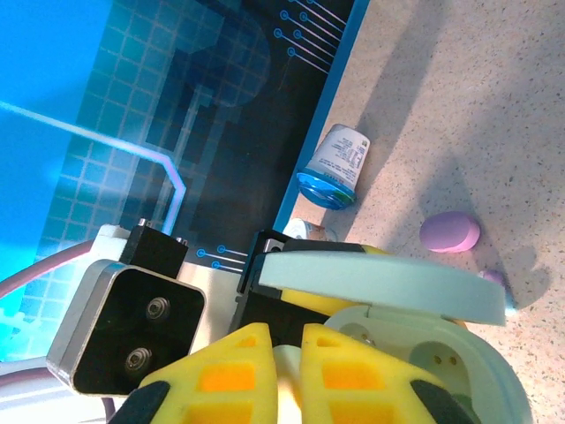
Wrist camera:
Could you tell me whether the lilac earbud at (452, 231) would fit into a gap 20 mm wide? (yes/no)
No.

